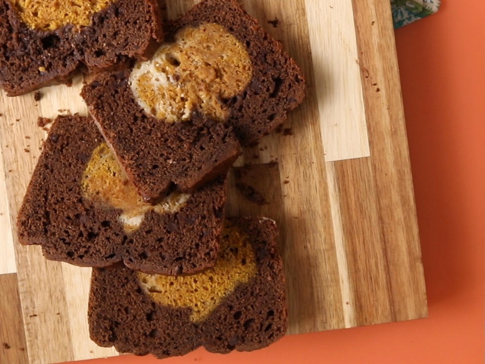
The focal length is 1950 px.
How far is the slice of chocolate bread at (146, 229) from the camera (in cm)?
109.7
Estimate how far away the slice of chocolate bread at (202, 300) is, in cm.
110.5
